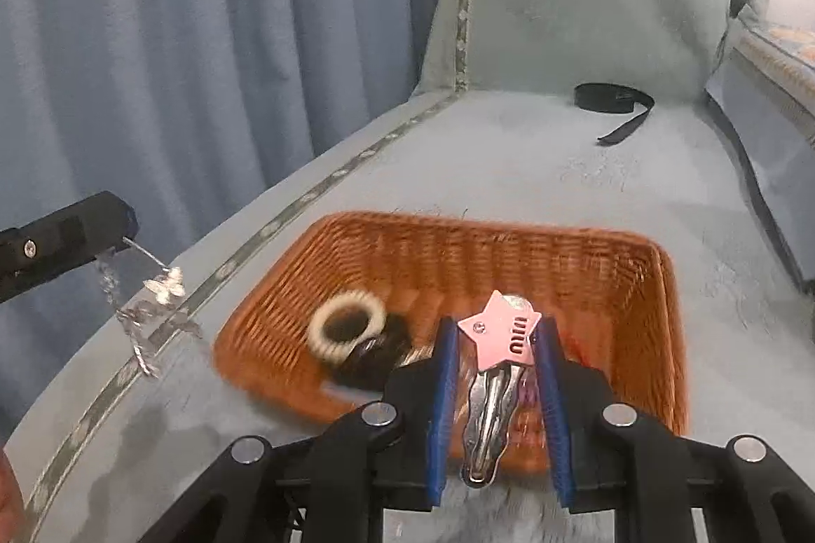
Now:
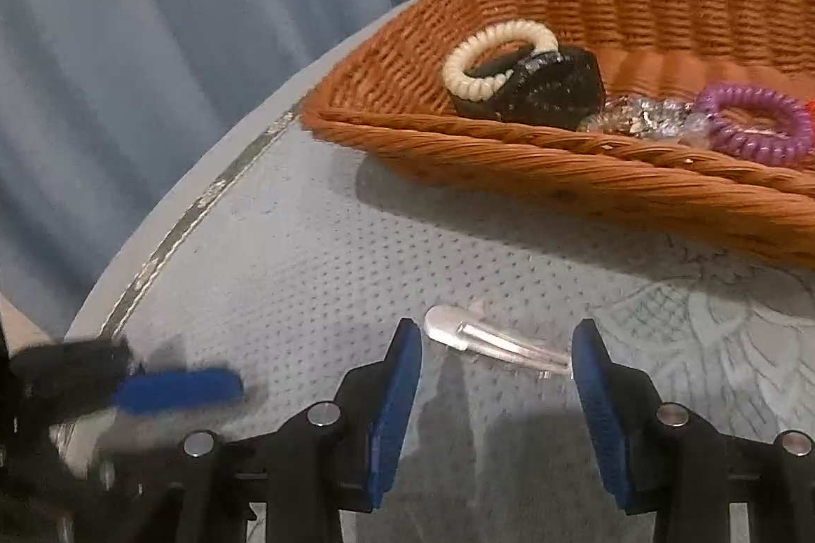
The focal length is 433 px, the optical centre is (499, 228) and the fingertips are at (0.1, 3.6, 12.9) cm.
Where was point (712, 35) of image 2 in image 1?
[507, 283]
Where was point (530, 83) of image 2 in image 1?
[366, 356]
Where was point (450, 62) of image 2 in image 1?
[313, 323]
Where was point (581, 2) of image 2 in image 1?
[410, 253]
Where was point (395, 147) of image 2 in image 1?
[274, 392]
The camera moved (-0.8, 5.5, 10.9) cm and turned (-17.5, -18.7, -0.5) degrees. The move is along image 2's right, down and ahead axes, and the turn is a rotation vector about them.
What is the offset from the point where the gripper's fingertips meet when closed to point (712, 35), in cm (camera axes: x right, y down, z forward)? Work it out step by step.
Match in image 1: (507, 283)
Lens distortion: too large to triangulate
Depth ≈ 21.5 cm
Right of the camera ≈ 12.6 cm
Down from the camera ≈ -11.4 cm
Offset = (right, down, depth) - fingertips = (12.6, -11.4, 21.5) - (0.1, 3.6, 12.9) = (12.5, -15.0, 8.6) cm
Would the fingertips close on that exact spot? no
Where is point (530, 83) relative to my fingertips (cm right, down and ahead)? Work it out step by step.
Match in image 1: (366, 356)
Lens distortion: too large to triangulate
Depth ≈ 16.3 cm
Right of the camera ≈ 1.2 cm
Down from the camera ≈ -5.7 cm
Offset = (right, down, depth) - fingertips = (1.2, -5.7, 16.3) - (0.1, 3.6, 12.9) = (1.1, -9.3, 3.4) cm
Would the fingertips close on that exact spot? no
